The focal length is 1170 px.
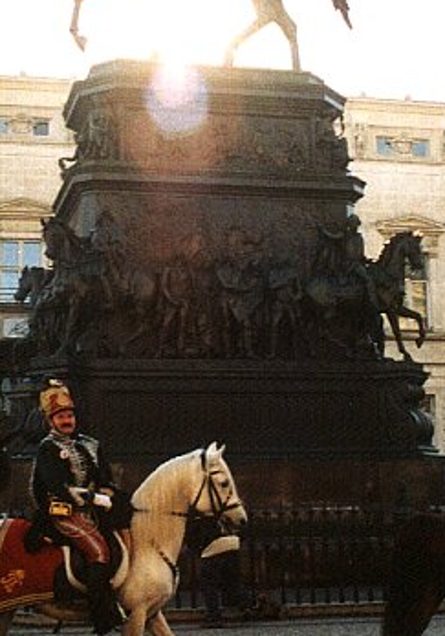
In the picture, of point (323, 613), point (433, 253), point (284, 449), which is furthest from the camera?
point (433, 253)

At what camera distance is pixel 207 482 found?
8.24m

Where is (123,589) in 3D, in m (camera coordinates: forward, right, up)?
(7.80, -0.66, -1.82)

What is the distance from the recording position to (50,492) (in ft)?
25.0

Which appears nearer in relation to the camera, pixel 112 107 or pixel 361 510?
pixel 361 510

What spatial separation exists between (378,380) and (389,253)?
7.09 ft

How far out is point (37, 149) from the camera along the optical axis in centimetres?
5031

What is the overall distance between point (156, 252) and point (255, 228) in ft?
5.33

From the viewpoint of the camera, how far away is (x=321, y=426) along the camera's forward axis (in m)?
16.9

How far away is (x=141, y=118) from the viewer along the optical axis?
1807cm

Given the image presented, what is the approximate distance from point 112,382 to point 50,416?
8400 millimetres

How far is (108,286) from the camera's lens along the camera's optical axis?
16.5 meters

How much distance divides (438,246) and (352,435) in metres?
36.2

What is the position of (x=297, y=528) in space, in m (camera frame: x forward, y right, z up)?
(14.30, 0.91, -2.57)

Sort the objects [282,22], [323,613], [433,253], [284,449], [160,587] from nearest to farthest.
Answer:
[160,587], [323,613], [284,449], [282,22], [433,253]

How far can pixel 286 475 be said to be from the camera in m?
16.1

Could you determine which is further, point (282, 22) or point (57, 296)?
point (282, 22)

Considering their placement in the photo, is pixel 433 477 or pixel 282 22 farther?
pixel 282 22

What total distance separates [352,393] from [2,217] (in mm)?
34261

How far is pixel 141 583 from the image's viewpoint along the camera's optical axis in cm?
781

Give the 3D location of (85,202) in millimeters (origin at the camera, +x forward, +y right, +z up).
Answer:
(17648, -2078, 1746)

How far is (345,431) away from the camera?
16.9m

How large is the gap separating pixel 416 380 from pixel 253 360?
256 centimetres
